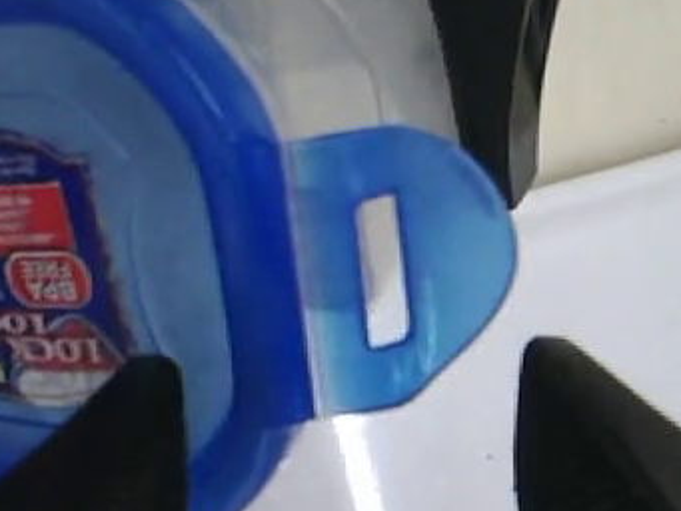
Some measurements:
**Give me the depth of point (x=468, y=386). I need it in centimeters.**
Its depth is about 32.7 cm.

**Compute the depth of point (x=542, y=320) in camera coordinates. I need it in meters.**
Close to 0.328 m.

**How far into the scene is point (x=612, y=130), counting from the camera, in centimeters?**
32.3 cm, roughly.

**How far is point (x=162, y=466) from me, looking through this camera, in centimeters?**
Roughly 10.5 cm from the viewpoint.

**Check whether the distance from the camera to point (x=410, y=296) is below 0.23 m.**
Yep

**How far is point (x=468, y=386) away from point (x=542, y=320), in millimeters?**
33 mm or so.

